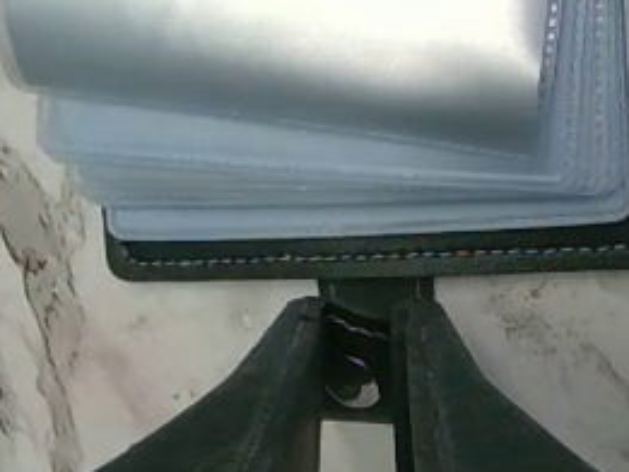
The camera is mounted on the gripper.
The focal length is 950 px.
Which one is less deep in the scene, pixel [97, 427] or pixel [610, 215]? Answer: pixel [610, 215]
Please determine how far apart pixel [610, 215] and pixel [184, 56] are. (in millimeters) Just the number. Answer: 74
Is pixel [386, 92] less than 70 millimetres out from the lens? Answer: No
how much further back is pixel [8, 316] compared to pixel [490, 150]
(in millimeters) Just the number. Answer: 56
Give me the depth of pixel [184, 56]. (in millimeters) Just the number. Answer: 153
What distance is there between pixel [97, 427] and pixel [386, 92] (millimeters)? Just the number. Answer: 98
